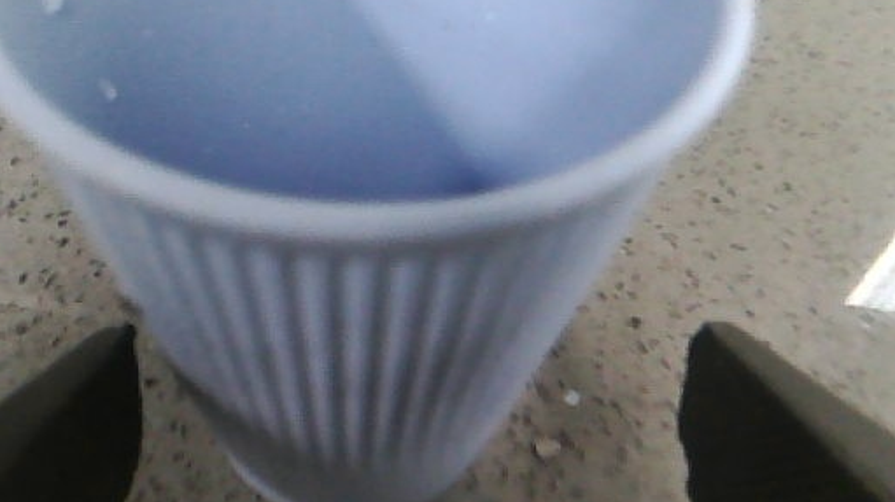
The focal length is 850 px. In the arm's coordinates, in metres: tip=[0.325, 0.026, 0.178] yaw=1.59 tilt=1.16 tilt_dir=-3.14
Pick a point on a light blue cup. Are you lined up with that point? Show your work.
Light blue cup: pixel (358, 37)
Going straight down, the gripper lands at: (427, 459)
Offset right in the image ≈ -0.012 m
Offset up in the image ≈ 0.057 m
Image right, in the arm's axes = (cos(yaw), sin(yaw)) = (cos(1.59), sin(1.59)) = (-0.019, 1.000)
Image up, in the arm's axes = (-sin(yaw), cos(yaw)) = (-1.000, -0.019)
Move = offset right · image right + offset up · image up = -0.012 · (-0.019, 1.000) + 0.057 · (-1.000, -0.019) = (-0.057, -0.013) m
Goal = tip + move = (0.325, 0.026) + (-0.057, -0.013) = (0.268, 0.013) m
Distance to move = √((-0.057)² + (-0.013)²) = 0.058 m
Lined up (within 0.02 m)? 0.058 ≥ 0.02, so no
